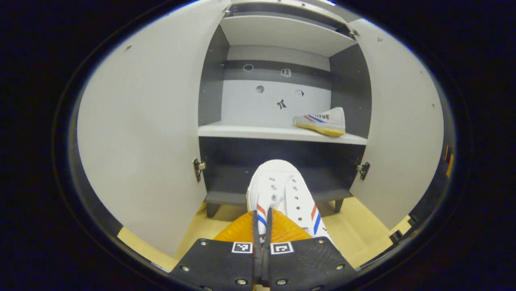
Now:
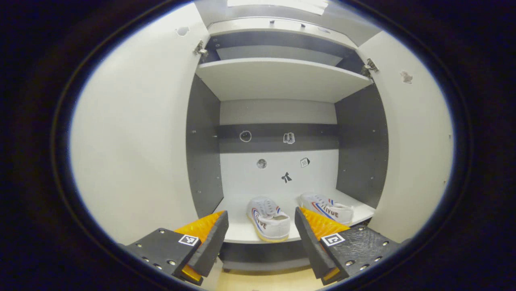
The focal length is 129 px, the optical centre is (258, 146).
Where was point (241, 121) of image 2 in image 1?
[247, 61]
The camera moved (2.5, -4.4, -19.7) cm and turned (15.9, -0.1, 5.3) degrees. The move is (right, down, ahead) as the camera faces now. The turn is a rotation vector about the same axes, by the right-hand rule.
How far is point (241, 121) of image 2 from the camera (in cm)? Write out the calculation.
Same point in image 1: (247, 61)
Lens distortion: too large to triangulate
Estimated depth ≈ 50.8 cm
